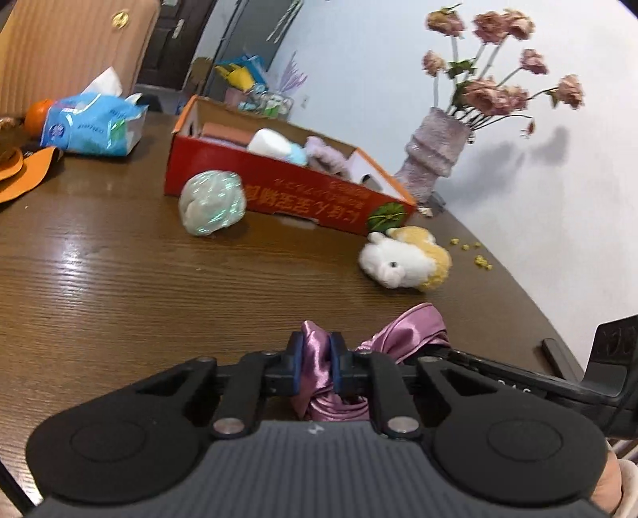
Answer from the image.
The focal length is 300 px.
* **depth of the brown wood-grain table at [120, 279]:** 0.185m
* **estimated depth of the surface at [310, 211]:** 0.356m
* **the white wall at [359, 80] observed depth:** 1.298m
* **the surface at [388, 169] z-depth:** 1.112m
